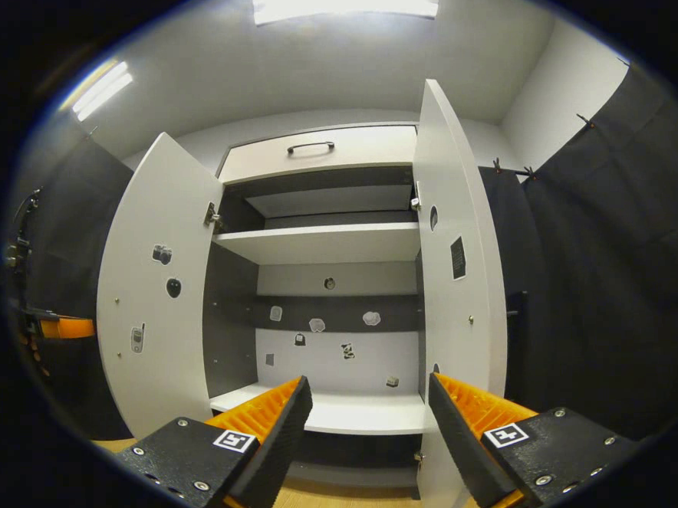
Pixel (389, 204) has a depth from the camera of 69.9 centimeters.
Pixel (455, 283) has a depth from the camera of 23.3 centimeters.
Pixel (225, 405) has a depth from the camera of 42.2 centimeters.
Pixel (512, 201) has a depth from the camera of 91.2 centimeters.
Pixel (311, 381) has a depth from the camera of 67.3 centimeters.
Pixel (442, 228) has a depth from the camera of 28.2 centimeters.
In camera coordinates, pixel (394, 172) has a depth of 51.4 centimeters.
